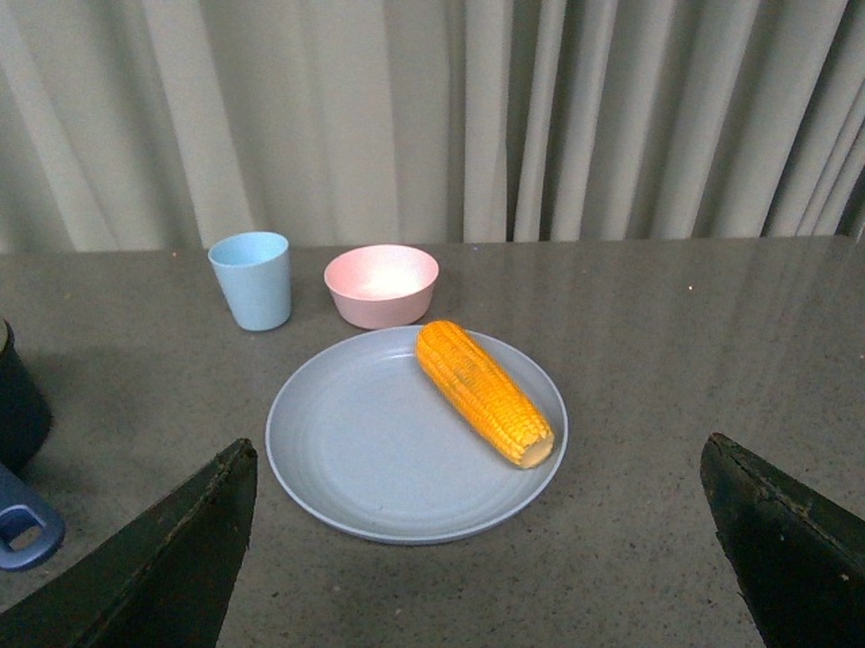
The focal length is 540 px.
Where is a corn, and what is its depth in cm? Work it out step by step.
Pixel: (473, 381)
Edge pixels: (461, 413), (506, 373)
Apparent size = sqrt((506 - 461)**2 + (413 - 373)**2) = 60 px
True size ~ 4.6 cm
Distance = focal length * true size / apparent size = 540 * 4.6 / 60 = 41.4 cm
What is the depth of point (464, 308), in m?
0.602
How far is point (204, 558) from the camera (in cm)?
7.9
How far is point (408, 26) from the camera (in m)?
0.590
